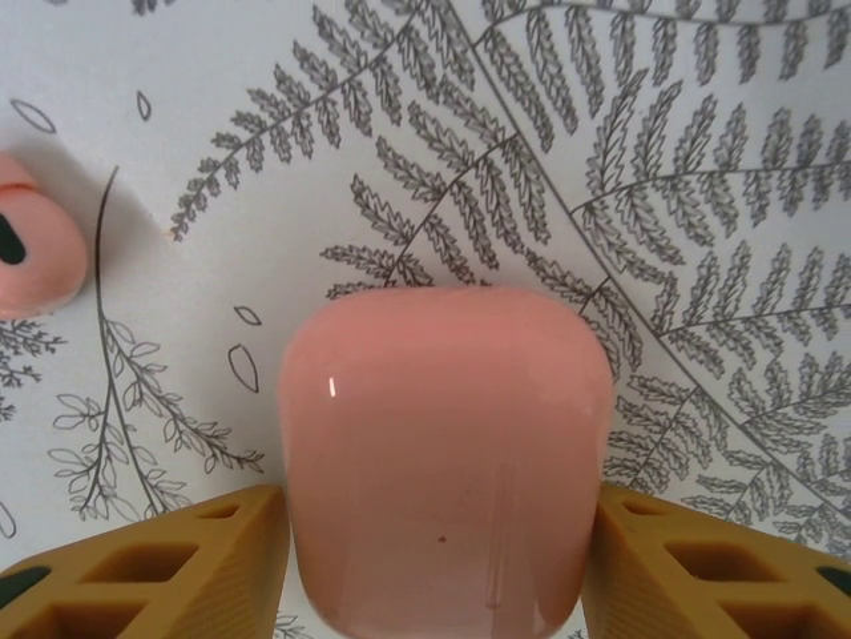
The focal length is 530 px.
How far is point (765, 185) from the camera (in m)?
0.071
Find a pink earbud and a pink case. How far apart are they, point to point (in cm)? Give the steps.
Pink earbud: pixel (33, 233), depth: about 6.4 cm
Pink case: pixel (446, 401), depth: about 6.3 cm
Offset across the image: about 5.5 cm
Depth offset = 6.4 - 6.3 = 0.1 cm
Distance = sqrt(offset across the image^2 + depth offset^2) = sqrt(5.5^2 + 0.1^2) = 5.5 cm
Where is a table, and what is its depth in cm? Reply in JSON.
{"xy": [400, 108], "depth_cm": 6.8}
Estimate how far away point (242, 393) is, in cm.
8.5
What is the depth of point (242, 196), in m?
0.072
